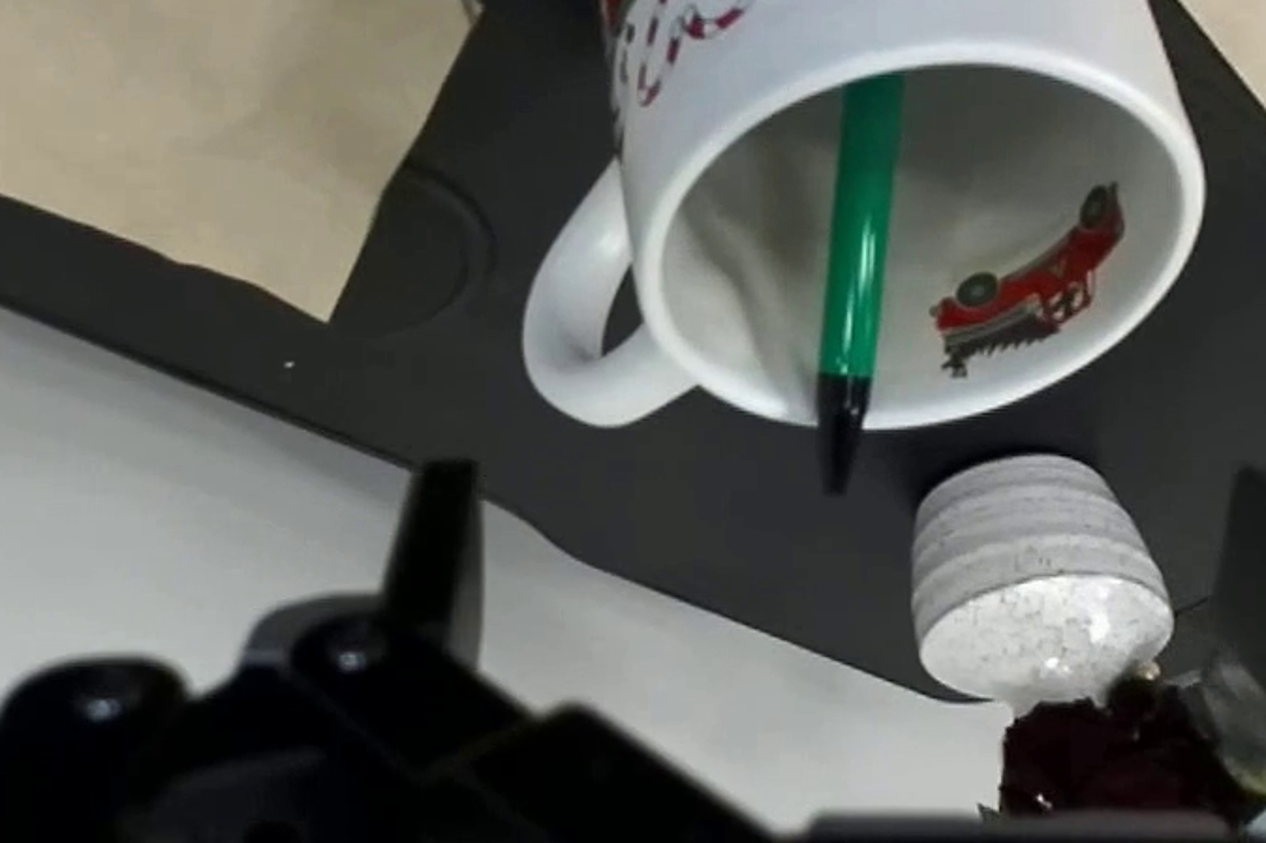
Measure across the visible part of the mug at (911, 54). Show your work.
Real size: about 8.4 cm
Edge pixels: (609, 50), (1165, 58)
Apparent size = sqrt((1165 - 609)^2 + (58 - 50)^2) = 556 px
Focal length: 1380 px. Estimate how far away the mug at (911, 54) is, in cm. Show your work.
Distance = focal length * real size / apparent size = 1380 * 8.4 / 556 = 20.8 cm
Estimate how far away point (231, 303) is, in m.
0.36
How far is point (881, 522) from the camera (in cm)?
45.1
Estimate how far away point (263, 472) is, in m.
0.53
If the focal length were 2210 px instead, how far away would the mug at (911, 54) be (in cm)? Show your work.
Distance = focal length * real size / apparent size = 2210 * 8.4 / 556 = 33.4 cm
